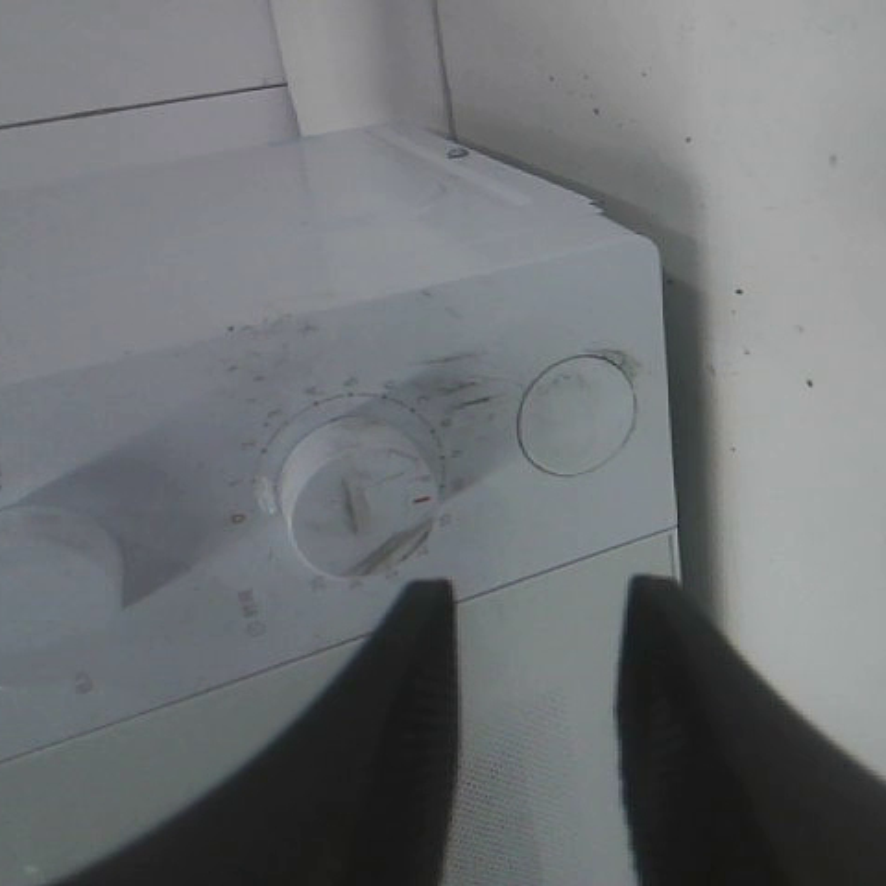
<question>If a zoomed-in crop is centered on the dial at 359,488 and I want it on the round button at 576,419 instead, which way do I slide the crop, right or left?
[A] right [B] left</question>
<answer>A</answer>
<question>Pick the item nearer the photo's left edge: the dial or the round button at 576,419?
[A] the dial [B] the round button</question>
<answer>A</answer>
